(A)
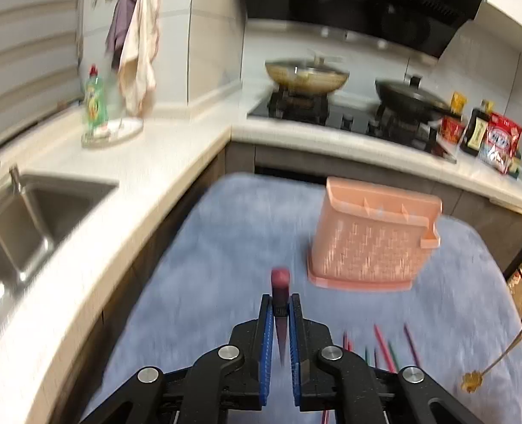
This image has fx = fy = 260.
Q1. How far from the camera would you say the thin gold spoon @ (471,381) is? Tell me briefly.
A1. 223 millimetres, roughly.

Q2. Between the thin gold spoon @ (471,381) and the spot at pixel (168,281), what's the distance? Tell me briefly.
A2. I get 478 millimetres.

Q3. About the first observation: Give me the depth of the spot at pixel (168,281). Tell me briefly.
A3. About 361 millimetres from the camera.

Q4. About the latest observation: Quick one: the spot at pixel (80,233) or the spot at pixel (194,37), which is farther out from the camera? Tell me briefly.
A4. Farther: the spot at pixel (194,37)

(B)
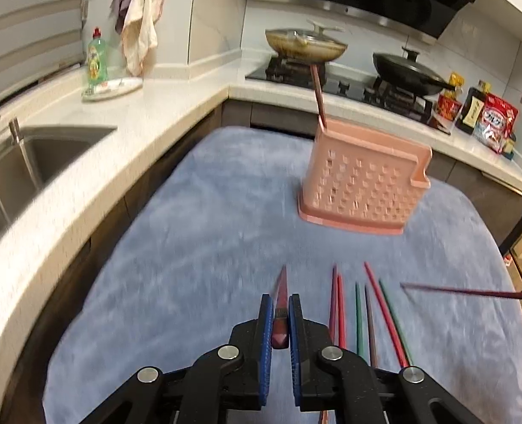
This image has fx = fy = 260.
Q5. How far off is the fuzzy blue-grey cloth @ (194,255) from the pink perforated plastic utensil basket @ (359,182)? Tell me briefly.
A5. Close to 235 millimetres.

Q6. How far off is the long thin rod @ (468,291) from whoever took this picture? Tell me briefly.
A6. Roughly 315 millimetres.

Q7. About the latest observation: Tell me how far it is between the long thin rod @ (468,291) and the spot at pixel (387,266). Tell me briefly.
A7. Somewhere around 163 millimetres.

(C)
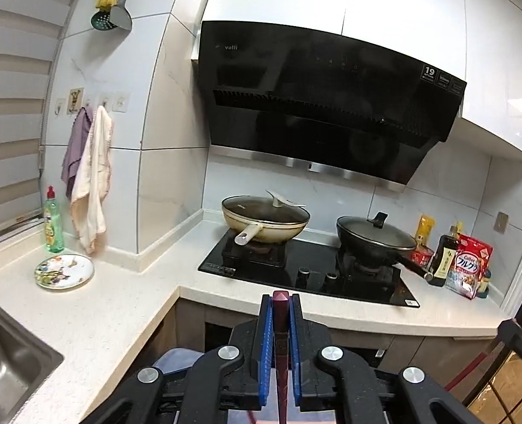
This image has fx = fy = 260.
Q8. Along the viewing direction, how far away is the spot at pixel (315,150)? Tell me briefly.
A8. Estimated at 1031 millimetres.

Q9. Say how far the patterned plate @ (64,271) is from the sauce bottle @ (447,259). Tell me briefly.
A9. The distance is about 1367 millimetres.

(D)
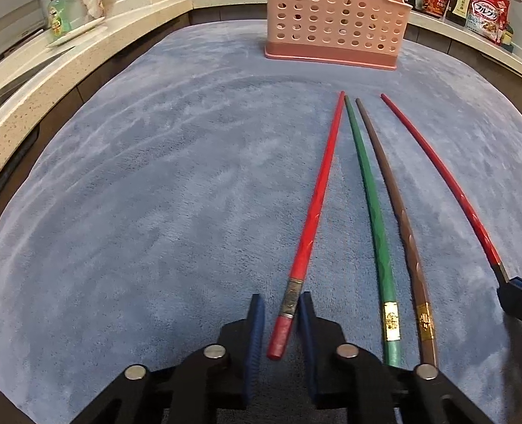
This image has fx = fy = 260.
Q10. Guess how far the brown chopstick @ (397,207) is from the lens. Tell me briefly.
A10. It's about 149 millimetres away.

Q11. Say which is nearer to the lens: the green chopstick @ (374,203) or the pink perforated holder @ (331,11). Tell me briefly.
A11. The green chopstick, it seems.

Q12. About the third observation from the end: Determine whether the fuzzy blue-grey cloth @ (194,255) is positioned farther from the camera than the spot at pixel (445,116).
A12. nope

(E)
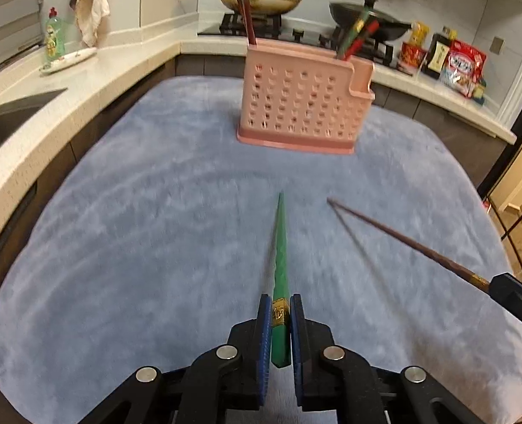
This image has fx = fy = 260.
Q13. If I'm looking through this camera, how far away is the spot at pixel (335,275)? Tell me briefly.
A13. The spot at pixel (335,275) sits about 244 millimetres away.

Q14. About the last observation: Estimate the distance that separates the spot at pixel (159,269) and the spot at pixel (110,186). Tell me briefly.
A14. Around 141 millimetres.

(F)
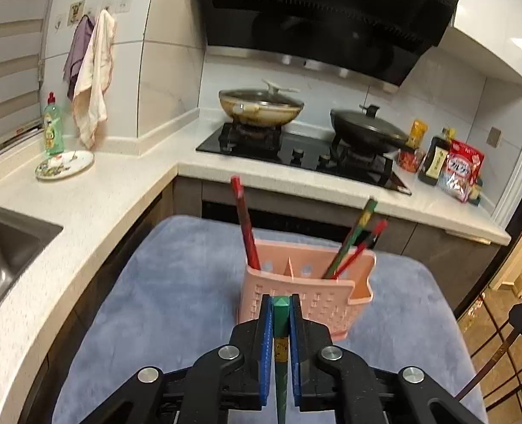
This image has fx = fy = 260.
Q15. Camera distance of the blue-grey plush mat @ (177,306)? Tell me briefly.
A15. Looks like 392 millimetres.

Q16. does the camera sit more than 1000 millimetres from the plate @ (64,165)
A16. nope

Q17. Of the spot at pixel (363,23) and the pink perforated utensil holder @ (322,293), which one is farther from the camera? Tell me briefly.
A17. The spot at pixel (363,23), I'd say.

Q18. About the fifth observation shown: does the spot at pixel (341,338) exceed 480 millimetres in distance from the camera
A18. nope

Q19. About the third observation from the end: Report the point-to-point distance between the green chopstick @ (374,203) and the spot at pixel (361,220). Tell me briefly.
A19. Straight line: 15 millimetres.

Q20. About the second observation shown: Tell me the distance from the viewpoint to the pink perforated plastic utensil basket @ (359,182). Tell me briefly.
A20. Around 336 millimetres.

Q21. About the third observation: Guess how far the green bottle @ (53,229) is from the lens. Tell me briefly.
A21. Depth: 678 millimetres.

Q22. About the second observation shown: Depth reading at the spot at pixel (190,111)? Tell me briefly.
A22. 534 millimetres, roughly.

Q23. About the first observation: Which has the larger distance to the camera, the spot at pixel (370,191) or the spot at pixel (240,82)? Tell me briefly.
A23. The spot at pixel (240,82) is more distant.

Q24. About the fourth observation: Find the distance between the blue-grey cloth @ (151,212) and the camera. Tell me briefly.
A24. 153 millimetres or so.

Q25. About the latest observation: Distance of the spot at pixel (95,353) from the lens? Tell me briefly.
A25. Looks like 284 millimetres.

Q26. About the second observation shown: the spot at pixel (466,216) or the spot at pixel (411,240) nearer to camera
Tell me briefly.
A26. The spot at pixel (411,240), by the look of it.

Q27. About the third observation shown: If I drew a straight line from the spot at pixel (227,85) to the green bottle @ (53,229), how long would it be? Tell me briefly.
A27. It's about 749 millimetres.

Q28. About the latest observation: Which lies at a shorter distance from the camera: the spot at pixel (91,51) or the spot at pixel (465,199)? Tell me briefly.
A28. The spot at pixel (91,51), I think.

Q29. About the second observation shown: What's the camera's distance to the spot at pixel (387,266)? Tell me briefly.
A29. The depth is 340 millimetres.

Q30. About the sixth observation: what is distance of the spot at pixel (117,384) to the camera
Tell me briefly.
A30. About 257 millimetres from the camera.

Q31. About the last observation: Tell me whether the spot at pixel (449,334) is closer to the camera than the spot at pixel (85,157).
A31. yep

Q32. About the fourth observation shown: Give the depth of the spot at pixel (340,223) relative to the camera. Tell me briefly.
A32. I'd say 146 millimetres.

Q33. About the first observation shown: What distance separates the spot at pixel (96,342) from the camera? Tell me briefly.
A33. It's roughly 273 millimetres from the lens.

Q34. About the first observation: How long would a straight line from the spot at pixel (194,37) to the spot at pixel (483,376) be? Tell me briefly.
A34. I get 1020 millimetres.

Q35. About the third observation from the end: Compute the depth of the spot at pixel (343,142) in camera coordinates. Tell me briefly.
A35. 189 millimetres from the camera.

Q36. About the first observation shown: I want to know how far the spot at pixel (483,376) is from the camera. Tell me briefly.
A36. The camera is 229 millimetres from the spot at pixel (483,376).

